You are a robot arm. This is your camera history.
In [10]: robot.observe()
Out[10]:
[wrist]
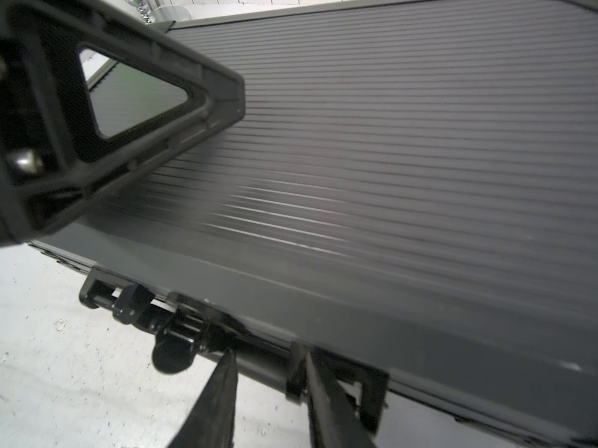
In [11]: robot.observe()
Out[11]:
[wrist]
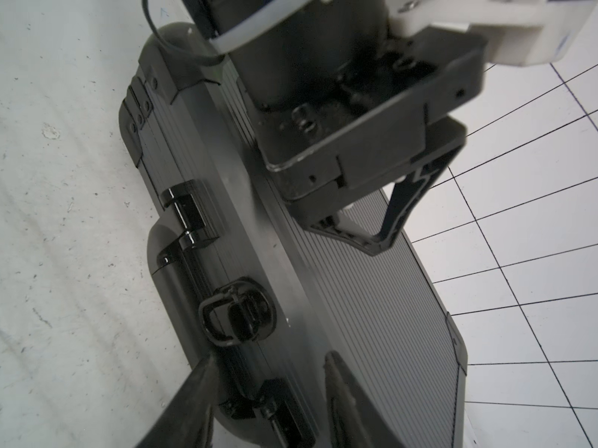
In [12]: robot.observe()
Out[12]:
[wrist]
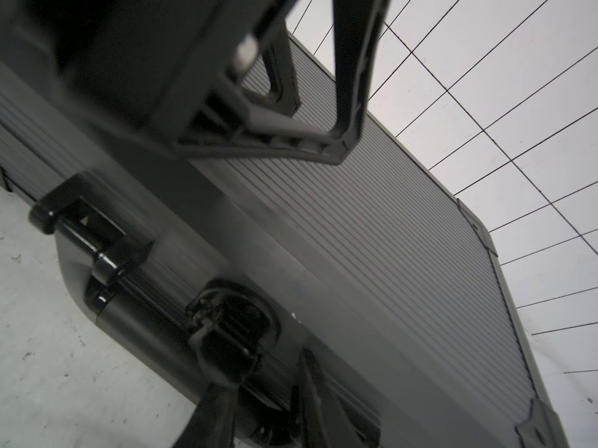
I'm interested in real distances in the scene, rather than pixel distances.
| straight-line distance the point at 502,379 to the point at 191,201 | 15.5 centimetres |
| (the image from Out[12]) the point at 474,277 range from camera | 17.3 centimetres |
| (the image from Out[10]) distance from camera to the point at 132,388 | 15.8 centimetres |
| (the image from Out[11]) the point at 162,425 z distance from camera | 5.8 centimetres |
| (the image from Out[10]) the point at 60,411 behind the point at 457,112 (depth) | 4.6 centimetres |
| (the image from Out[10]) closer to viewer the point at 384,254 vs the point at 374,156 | the point at 384,254 |
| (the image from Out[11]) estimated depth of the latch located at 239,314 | 12.7 centimetres |
